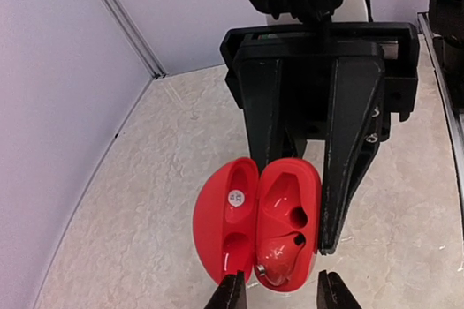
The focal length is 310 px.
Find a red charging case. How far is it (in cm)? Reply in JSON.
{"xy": [254, 221], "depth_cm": 10.6}
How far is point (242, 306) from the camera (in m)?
0.085
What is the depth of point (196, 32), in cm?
77.9
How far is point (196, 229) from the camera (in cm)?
10.0
